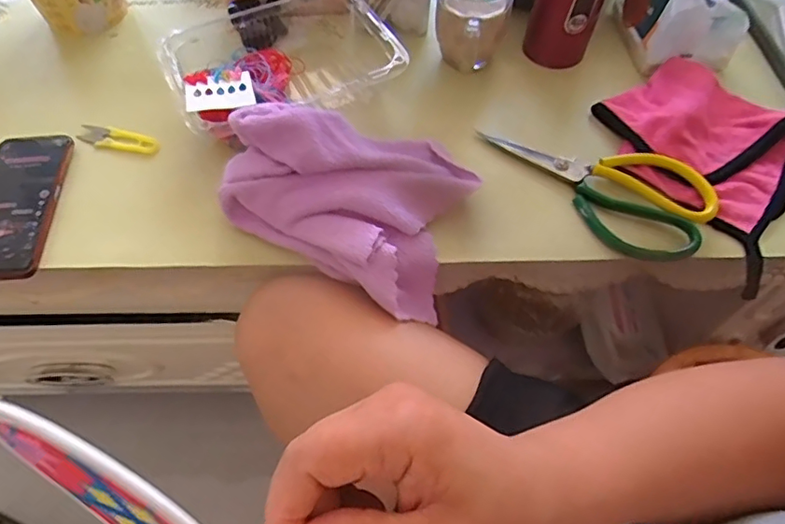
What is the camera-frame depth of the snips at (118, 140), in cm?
56.8
